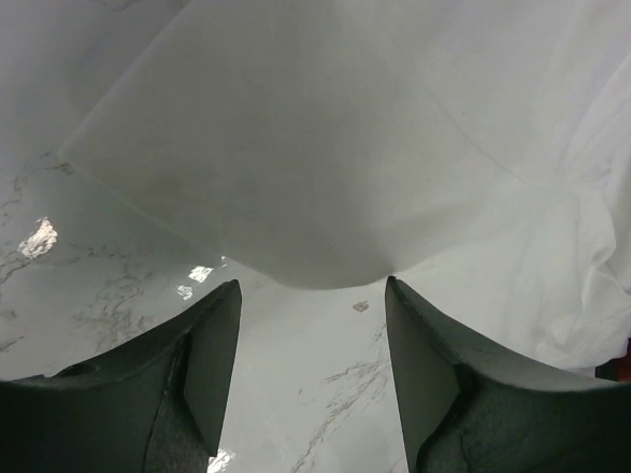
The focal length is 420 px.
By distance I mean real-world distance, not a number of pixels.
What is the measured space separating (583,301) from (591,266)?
0.162ft

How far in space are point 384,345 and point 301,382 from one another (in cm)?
5.4

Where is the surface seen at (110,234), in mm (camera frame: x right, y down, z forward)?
(-63, 0, 127)

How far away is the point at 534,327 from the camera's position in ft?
1.088

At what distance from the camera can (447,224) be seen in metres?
0.204

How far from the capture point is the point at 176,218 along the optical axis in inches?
5.33

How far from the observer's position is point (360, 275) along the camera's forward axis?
0.652 ft

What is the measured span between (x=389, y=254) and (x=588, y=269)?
219 millimetres

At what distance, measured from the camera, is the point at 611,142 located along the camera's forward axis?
239 mm

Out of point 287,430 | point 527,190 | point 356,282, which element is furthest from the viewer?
point 287,430

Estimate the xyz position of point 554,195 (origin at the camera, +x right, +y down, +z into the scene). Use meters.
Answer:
(0.136, -0.024, 0.239)

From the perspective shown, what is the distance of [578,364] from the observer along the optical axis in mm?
459

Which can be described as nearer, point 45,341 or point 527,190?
point 45,341

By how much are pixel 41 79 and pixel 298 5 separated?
6.8cm

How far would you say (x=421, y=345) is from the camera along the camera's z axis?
0.317 ft

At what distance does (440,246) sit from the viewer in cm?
21.4

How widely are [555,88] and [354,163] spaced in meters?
0.108

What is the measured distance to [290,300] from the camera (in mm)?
185

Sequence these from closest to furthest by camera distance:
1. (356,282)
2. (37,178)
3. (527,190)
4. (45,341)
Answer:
(37,178), (45,341), (356,282), (527,190)

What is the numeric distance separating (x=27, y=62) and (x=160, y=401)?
81mm

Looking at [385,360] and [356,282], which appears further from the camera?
[385,360]

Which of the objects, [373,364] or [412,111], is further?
[373,364]

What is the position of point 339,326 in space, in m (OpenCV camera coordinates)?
(0.012, 0.046, 0.214)
